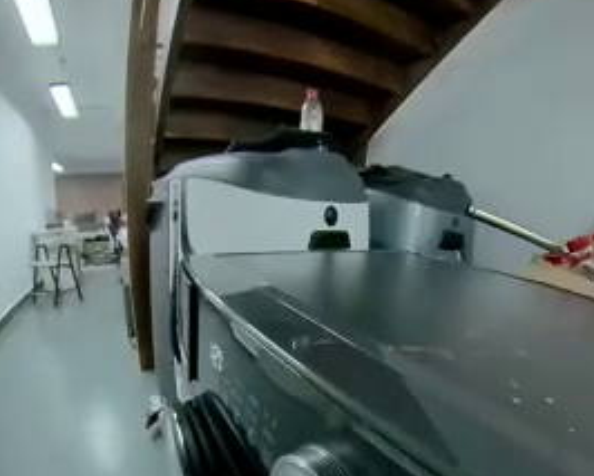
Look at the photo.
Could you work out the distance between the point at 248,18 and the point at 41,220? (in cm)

About 405.2 cm apart.

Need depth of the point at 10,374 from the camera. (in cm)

156.4 cm.

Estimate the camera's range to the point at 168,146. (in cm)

The depth is 182.3 cm.

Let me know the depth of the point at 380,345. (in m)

About 0.199 m from the camera.

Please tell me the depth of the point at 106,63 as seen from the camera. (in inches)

Depth: 124.8 in.

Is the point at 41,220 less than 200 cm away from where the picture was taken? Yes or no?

no

